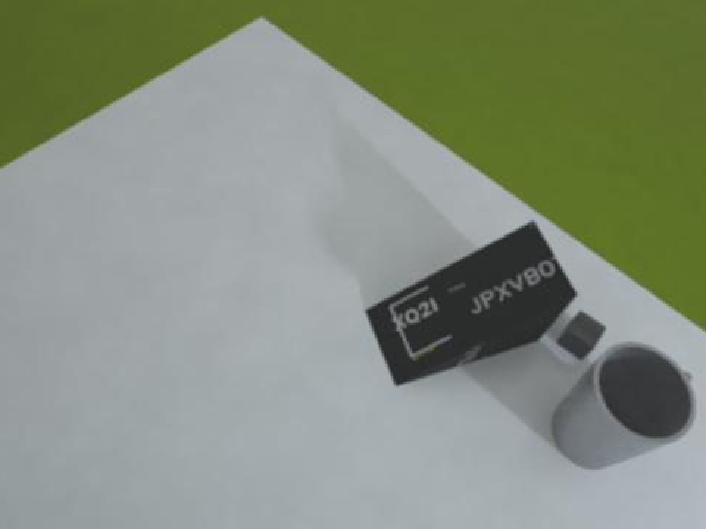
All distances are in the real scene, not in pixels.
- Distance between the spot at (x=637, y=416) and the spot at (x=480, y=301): 17.6 centimeters
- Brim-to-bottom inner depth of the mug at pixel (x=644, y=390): 10.4 centimeters
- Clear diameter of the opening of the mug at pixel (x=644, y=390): 7.8 centimeters
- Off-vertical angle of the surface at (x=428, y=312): 58 deg
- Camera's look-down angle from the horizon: 58 deg
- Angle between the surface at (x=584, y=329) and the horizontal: 1 deg
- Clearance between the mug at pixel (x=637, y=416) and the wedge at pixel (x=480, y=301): 5.6 centimeters
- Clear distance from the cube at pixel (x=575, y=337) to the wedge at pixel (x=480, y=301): 1.9 centimeters
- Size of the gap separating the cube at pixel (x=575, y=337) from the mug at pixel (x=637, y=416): 3.5 centimeters
